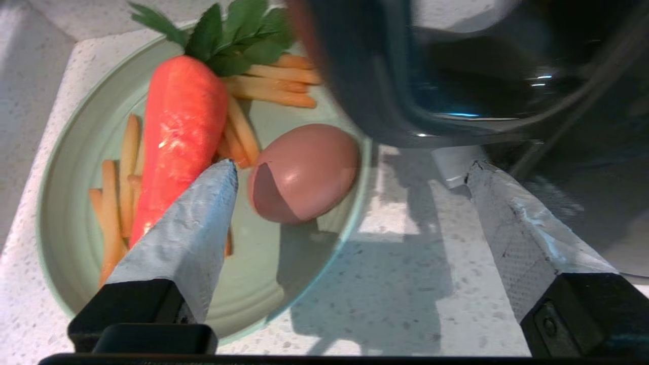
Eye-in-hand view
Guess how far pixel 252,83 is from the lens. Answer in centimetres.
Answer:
21.9 centimetres
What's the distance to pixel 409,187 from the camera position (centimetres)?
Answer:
18.3 centimetres
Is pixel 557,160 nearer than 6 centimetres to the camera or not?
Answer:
no
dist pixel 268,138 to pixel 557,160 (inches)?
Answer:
6.1 inches
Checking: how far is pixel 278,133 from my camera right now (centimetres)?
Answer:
21.1 centimetres
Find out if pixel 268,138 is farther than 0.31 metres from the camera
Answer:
no
